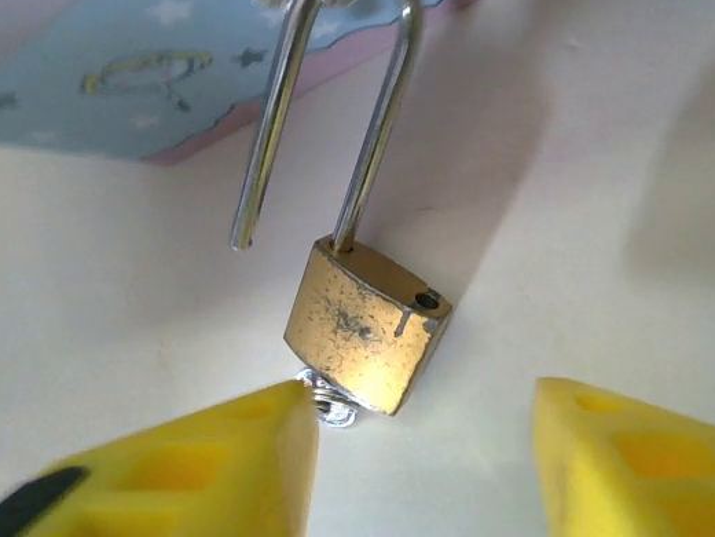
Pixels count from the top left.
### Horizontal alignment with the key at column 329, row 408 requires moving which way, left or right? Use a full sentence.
To line up with the key at column 329, row 408, the gripper must shift left.

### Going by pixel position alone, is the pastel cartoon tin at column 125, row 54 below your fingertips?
No.

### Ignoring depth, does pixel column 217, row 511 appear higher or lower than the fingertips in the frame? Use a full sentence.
Pixel column 217, row 511 is lower in the frame.

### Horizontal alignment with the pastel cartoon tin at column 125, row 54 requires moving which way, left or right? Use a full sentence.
To line up with the pastel cartoon tin at column 125, row 54, the gripper must shift left.

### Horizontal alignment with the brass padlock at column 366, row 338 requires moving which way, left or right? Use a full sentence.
To line up with the brass padlock at column 366, row 338, the gripper must shift left.

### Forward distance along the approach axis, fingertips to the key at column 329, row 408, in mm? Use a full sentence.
Looking down the gripper's axis, the fingertips are behind the key at column 329, row 408 by 24 mm.

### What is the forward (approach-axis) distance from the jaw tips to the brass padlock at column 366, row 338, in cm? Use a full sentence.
Along the tool axis, the brass padlock at column 366, row 338 sits beyond the tool tip by 1.6 cm.

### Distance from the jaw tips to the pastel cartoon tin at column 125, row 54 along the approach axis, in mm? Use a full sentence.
In the pointing direction, the distance still to close between the jaws and the pastel cartoon tin at column 125, row 54 is 25 mm.

